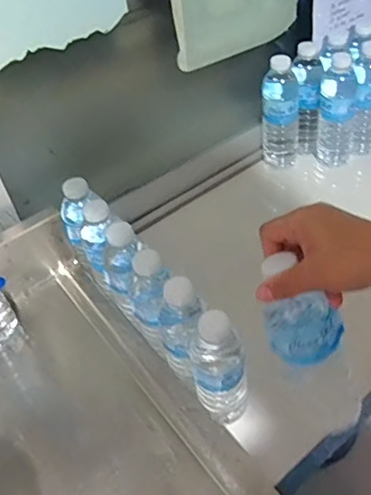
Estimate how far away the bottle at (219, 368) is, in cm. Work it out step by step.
Edge pixels: (213, 309), (226, 426)
Real size ~ 12.7 cm
Size in pixels = sqrt((226 - 213)**2 + (426 - 309)**2) = 118 px
Focal length ~ 520 px
Depth = focal length * real size / size in pixels = 520 * 12.7 / 118 = 56.0 cm
